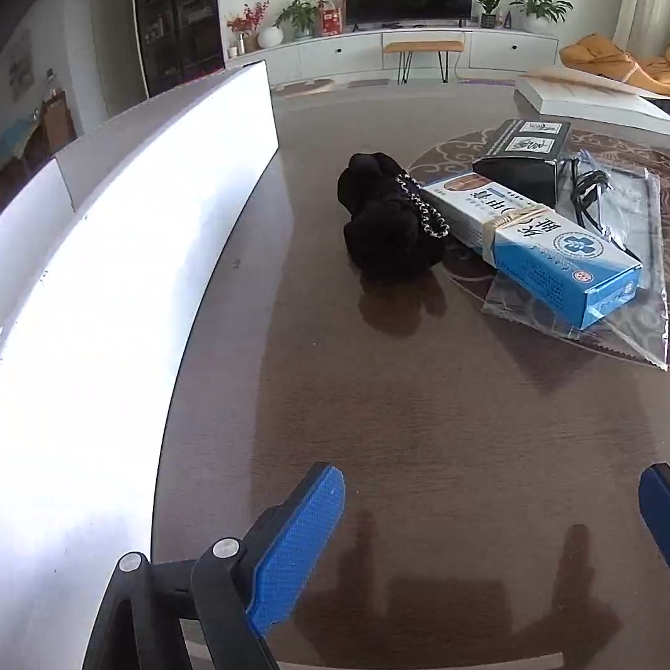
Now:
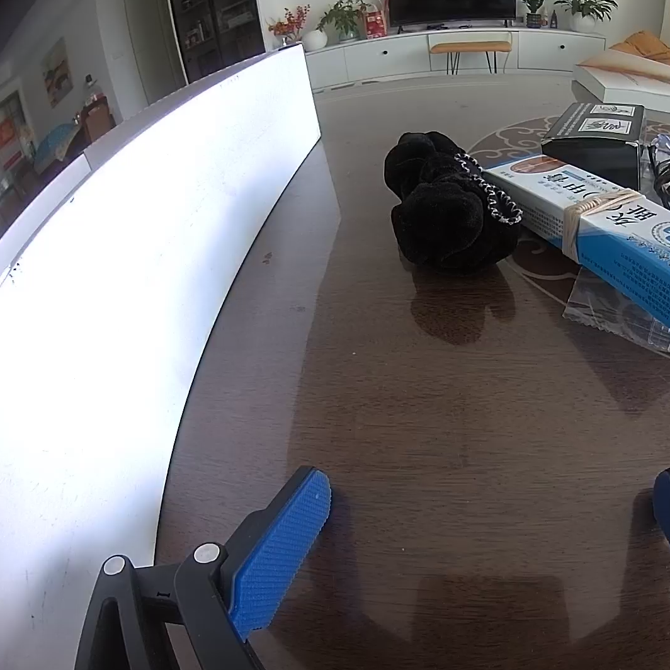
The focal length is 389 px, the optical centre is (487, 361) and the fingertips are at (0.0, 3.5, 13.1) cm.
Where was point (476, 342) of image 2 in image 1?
[414, 335]
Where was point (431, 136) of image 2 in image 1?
[377, 158]
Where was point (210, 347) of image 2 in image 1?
[189, 347]
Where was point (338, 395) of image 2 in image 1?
[299, 388]
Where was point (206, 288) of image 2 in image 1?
[185, 293]
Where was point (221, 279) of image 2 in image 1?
[197, 284]
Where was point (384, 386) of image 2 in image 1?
[338, 378]
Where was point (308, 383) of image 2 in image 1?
[273, 378]
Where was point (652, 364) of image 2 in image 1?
[559, 349]
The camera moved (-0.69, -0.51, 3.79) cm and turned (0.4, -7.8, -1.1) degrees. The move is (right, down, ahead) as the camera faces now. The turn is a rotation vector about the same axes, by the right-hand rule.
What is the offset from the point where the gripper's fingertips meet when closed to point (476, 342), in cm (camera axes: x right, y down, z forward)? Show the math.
In image 1: (414, 335)
Lens distortion: too large to triangulate
Depth ≈ 15.2 cm
Right of the camera = (x - centre x) · depth / focal length = (476 - 487) · 15.2 / 389 = -0.4 cm
Down from the camera = (y - centre y) · depth / focal length = (342 - 361) · 15.2 / 389 = -0.7 cm
Offset = (right, down, depth) - fingertips = (-0.4, -0.7, 15.2) - (0.0, 3.5, 13.1) = (-0.4, -4.2, 2.1) cm
Between the fingers? no
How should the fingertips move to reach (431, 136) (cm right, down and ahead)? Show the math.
In image 1: (377, 158)
Lens distortion: large, but it has little effect on this depth
Corrected for the turn = (377, 158) rotated by (-0.4, 7.8, 1.1) degrees = (436, 165)
Disparity in y = 165 - 136 = 29 px
Pixels from centre = 165 - 361 = -196 px
Depth = (focal length · move down - pixels from centre · move ahead) / disparity = (389 · (-0.51) - (-196) · 3.79) / 29 = (-198.39 - (-742.84)) / 29 = 544.45 / 29 = 18.8 cm
Right of the camera ≈ -3.1 cm
Down from the camera ≈ -12.5 cm
Offset = (right, down, depth) - fingertips = (-3.1, -12.5, 18.8) - (0.0, 3.5, 13.1) = (-3.1, -16.0, 5.7) cm
Between the fingers? no
